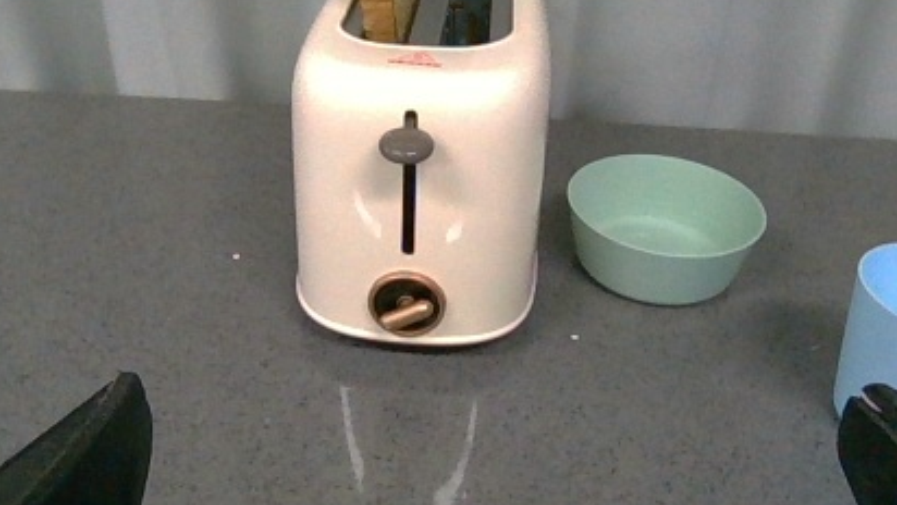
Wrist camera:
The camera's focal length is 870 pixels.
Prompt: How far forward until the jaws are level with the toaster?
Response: 11 inches.

